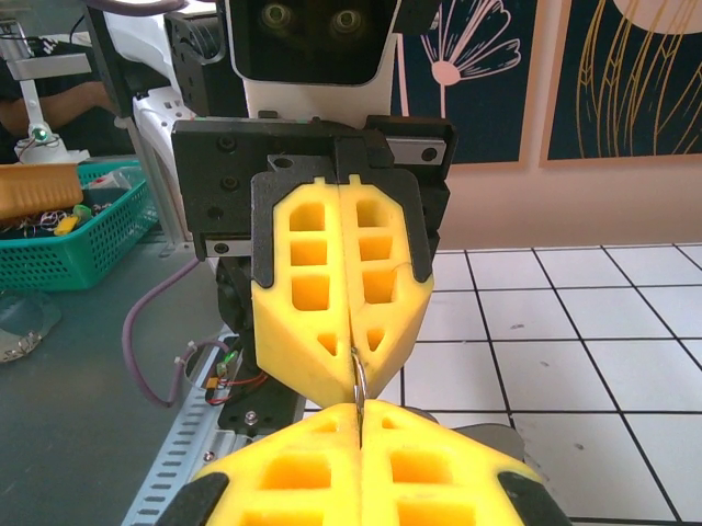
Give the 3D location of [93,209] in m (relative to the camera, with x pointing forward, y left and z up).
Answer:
(0.737, 0.440, 0.099)

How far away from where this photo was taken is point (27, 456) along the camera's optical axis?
0.41 m

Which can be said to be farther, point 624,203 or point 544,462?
point 624,203

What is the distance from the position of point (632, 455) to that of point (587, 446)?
34 mm

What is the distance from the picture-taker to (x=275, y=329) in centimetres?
11.3

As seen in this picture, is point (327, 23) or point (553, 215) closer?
point (327, 23)

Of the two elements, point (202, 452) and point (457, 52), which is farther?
point (457, 52)

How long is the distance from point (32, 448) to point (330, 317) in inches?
18.21

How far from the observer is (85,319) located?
591 millimetres

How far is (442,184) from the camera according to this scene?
0.18m

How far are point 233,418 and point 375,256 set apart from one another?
35.1 cm

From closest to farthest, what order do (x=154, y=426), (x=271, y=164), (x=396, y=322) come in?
(x=396, y=322) → (x=271, y=164) → (x=154, y=426)

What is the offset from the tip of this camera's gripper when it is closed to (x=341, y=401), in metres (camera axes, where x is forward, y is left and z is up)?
(0.016, 0.004, 0.001)

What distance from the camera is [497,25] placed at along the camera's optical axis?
573mm

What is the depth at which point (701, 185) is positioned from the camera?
25.83 inches

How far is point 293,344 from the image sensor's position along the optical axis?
0.11 meters

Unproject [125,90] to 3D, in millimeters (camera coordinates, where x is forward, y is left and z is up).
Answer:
(428, 224, 177)

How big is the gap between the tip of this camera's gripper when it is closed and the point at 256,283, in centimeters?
4.5

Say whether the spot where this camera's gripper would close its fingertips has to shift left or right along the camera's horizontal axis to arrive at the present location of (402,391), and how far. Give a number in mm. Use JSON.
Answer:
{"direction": "right", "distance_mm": 50}

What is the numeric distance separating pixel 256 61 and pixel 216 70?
0.13 m

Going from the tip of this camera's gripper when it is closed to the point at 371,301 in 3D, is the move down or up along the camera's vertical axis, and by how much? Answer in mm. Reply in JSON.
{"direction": "up", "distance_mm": 25}

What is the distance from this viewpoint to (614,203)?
0.68 m

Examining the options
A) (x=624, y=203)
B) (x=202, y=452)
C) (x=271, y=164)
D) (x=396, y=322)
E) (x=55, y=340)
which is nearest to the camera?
(x=396, y=322)

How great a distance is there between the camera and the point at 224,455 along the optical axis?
39.3 cm

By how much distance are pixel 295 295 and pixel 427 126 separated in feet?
0.29

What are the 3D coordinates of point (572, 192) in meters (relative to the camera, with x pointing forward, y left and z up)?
(0.678, -0.349, 0.119)

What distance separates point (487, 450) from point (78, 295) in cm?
71.8
